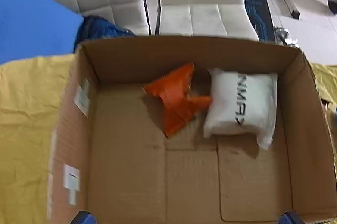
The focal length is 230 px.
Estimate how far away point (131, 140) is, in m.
0.33
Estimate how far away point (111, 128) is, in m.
0.34
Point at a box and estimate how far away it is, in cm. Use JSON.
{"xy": [315, 133], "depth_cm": 26.7}
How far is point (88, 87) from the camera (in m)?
0.31
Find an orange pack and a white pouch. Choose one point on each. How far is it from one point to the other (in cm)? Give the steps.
Orange pack: at (181, 103), depth ≈ 30.1 cm
White pouch: at (241, 110), depth ≈ 29.2 cm
Offset in the image plane ≈ 7.9 cm
Depth offset = 30.1 − 29.2 = 0.9 cm
Straight-line distance = √(offset in the image plane² + depth offset²) = √(7.9² + 0.9²) = 8.0 cm
